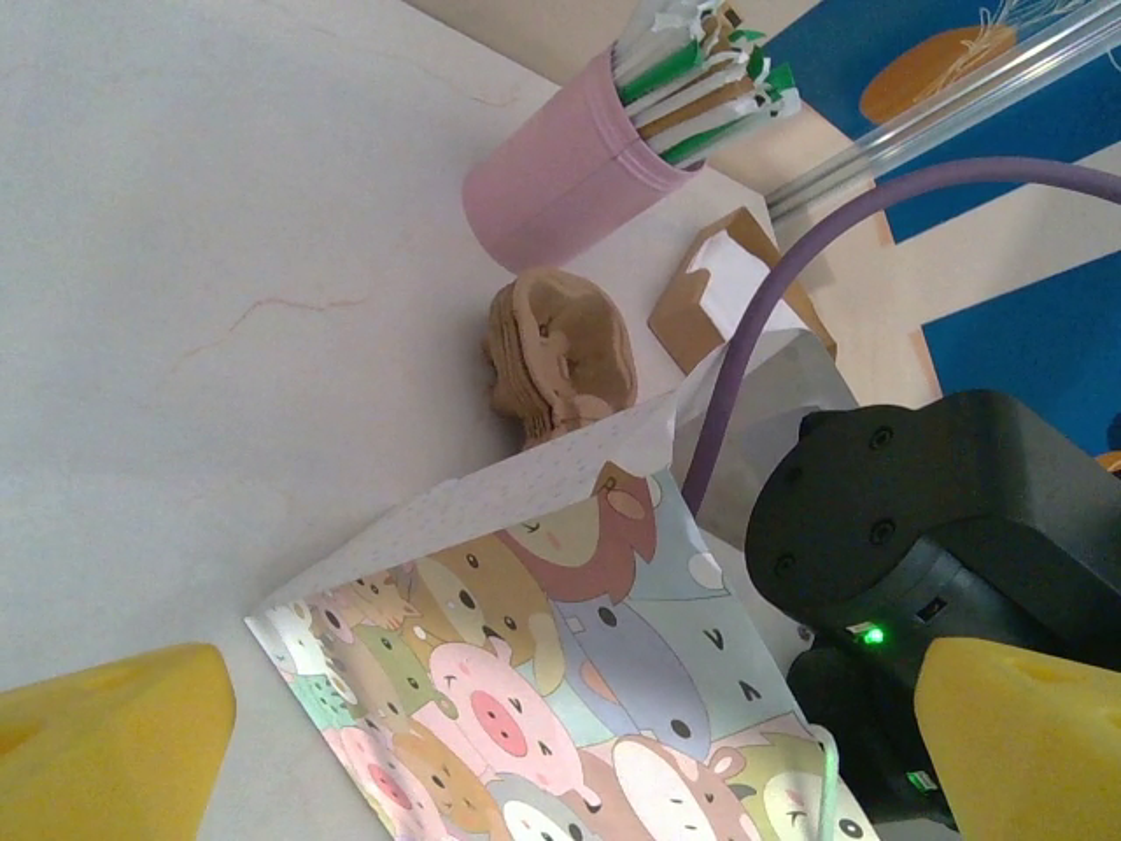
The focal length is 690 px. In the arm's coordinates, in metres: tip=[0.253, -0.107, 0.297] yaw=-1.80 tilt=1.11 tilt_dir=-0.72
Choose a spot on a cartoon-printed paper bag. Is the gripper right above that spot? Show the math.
Cartoon-printed paper bag: at (578, 701)
Where the gripper would land: (101, 736)
Error right in the picture ≈ 0.083 m
Error up in the picture ≈ 0.006 m
Picture right, in the arm's axes = (cos(yaw), sin(yaw)) = (cos(-1.80), sin(-1.80)) = (-0.227, -0.974)
Picture up, in the arm's axes = (-sin(yaw), cos(yaw)) = (0.974, -0.227)
Move = error right · picture right + error up · picture up = 0.083 · (-0.227, -0.974) + 0.006 · (0.974, -0.227) = (-0.013, -0.082) m
Target = tip + move = (0.253, -0.107) + (-0.013, -0.082) = (0.240, -0.189) m
Distance to move = √((-0.013)² + (-0.082)²) = 0.083 m
Lined up (within 0.02 m)? 0.083 ≥ 0.02, so no
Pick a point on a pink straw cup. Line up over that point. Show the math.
Pink straw cup: at (559, 188)
Where the gripper would land: (101, 736)
Error right in the picture ≈ 0.168 m
Error up in the picture ≈ 0.342 m
Picture right, in the arm's axes = (cos(yaw), sin(yaw)) = (cos(-1.80), sin(-1.80)) = (-0.227, -0.974)
Picture up, in the arm's axes = (-sin(yaw), cos(yaw)) = (0.974, -0.227)
Move = error right · picture right + error up · picture up = 0.168 · (-0.227, -0.974) + 0.342 · (0.974, -0.227) = (0.295, -0.241) m
Target = tip + move = (0.253, -0.107) + (0.295, -0.241) = (0.548, -0.348) m
Distance to move = √(0.295² + (-0.241)²) = 0.381 m
Already lined up (within 0.02 m)? 0.381 ≥ 0.02, so no
